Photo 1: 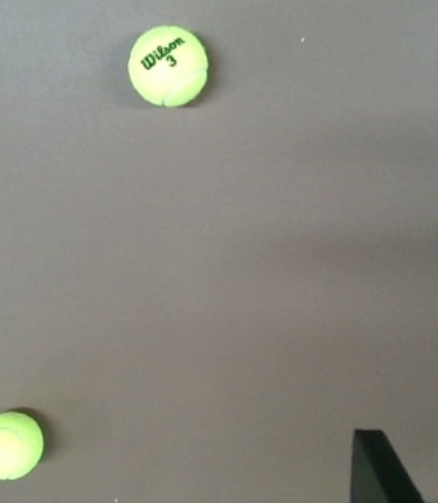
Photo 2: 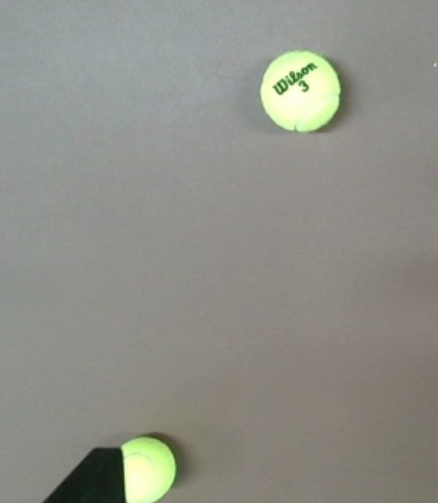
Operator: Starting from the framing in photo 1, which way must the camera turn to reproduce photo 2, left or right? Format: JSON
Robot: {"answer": "left"}
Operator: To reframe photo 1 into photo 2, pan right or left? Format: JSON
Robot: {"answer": "left"}
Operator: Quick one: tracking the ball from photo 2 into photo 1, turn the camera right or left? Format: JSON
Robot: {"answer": "left"}
